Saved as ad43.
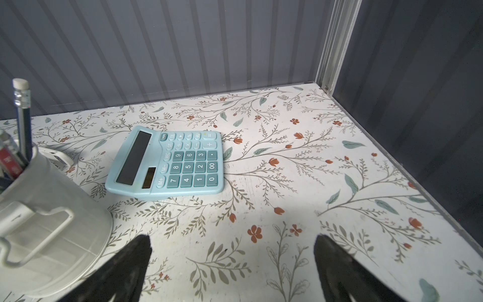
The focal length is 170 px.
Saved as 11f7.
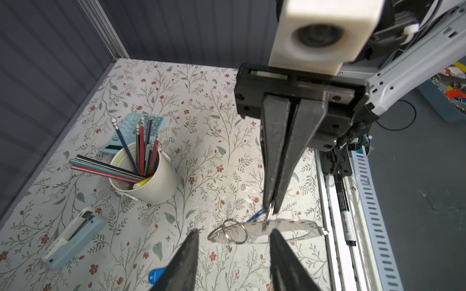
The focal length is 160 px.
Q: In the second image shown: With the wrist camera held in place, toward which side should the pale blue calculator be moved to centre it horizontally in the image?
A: right
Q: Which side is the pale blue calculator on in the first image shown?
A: left
